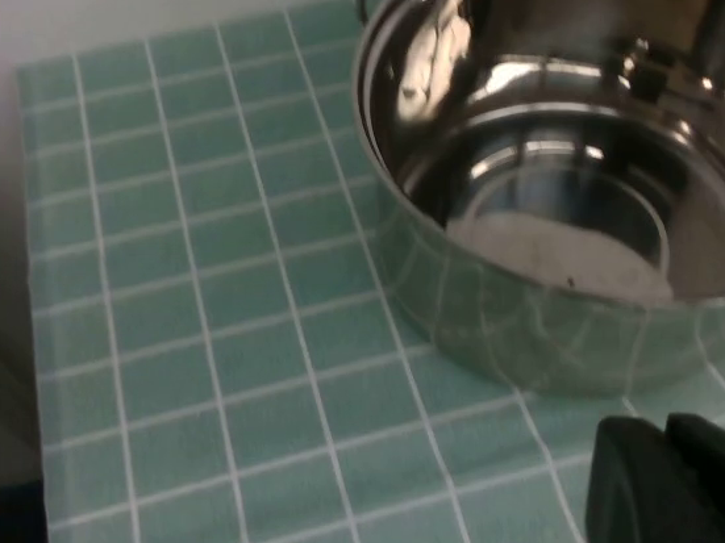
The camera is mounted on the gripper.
Between the pot at <559, 171> and the point at <473, 420>, which is further from where the shot was taken? Use a full sentence.
Of the point at <473, 420> and the pot at <559, 171>, the one sitting further away is the pot at <559, 171>.
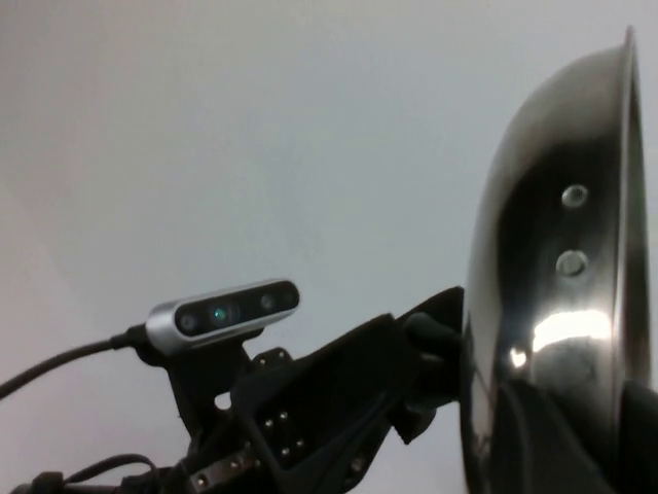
Between the lid at <545, 268> and the point at <111, 380>, which is further from where the shot was taken? Use a full sentence.
Of the point at <111, 380> and the lid at <545, 268>, the one sitting further away is the point at <111, 380>.
